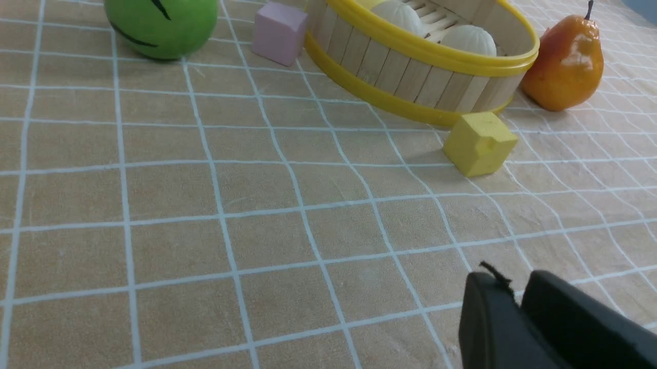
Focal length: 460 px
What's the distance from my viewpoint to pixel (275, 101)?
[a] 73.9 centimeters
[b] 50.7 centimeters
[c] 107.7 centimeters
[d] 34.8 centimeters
d
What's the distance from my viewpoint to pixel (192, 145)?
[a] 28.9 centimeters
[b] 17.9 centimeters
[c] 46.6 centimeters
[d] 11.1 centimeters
a
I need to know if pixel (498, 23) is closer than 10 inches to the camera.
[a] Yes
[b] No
b
